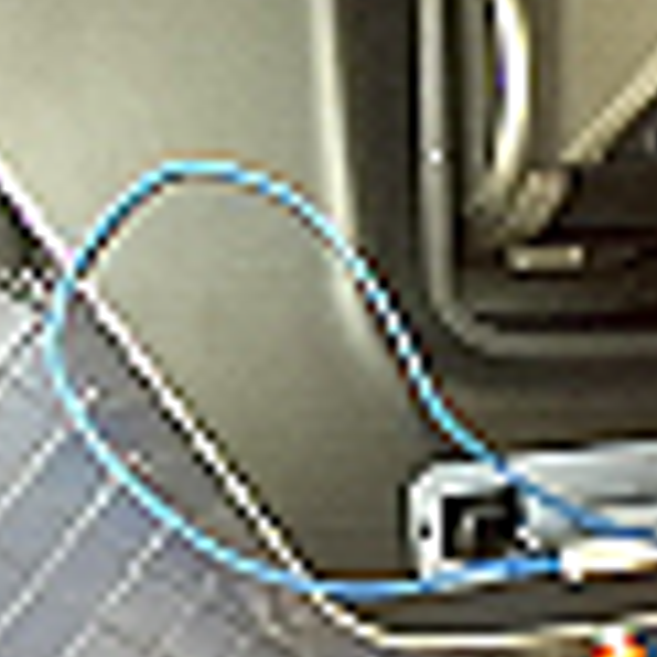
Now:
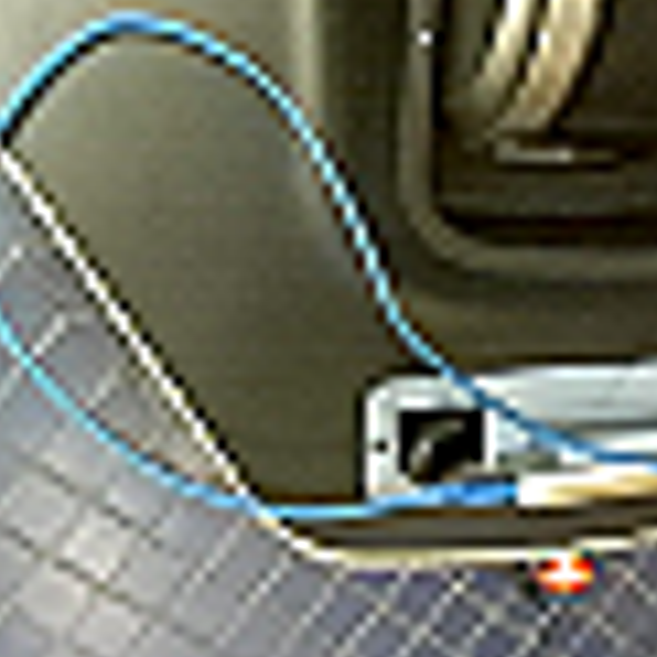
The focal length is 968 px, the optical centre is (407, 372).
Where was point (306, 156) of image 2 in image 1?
[349, 271]
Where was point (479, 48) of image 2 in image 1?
[482, 161]
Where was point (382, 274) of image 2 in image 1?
[425, 372]
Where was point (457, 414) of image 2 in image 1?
[496, 499]
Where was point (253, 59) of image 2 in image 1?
[295, 189]
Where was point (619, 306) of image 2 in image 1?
[639, 389]
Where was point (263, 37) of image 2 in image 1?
[301, 170]
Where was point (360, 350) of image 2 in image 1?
[404, 442]
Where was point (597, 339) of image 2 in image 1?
[623, 420]
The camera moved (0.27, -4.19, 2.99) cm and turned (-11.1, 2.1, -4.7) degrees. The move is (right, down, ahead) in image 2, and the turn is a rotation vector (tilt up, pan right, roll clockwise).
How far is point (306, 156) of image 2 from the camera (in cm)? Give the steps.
Same point in image 1: (349, 271)
Lens distortion: small
Without the rotation = (349, 271) rotated by (11.1, -2.1, 4.7) degrees = (327, 68)
Disparity in y = 68 - 156 = -88 px
Pixels from centre = 68 - 372 = -304 px
Depth = (focal length × move down - pixels from centre × move ahead) / disparity = (968 × (-4.19) - (-304) × 2.99) / (-88) = (-4055.92 - (-908.96)) / (-88) = -3146.96 / (-88) = 35.8 cm
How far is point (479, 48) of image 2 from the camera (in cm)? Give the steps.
Same point in image 1: (482, 161)
Lens distortion: small
Without the rotation = (482, 161) rotated by (11.1, -2.1, 4.7) degrees = (476, -40)
Disparity in y = -40 - 48 = -88 px
Pixels from centre = -40 - 372 = -412 px
Depth = (focal length × move down - pixels from centre × move ahead) / disparity = (968 × (-4.19) - (-412) × 2.99) / (-88) = (-4055.92 - (-1231.88)) / (-88) = -2824.04 / (-88) = 32.1 cm
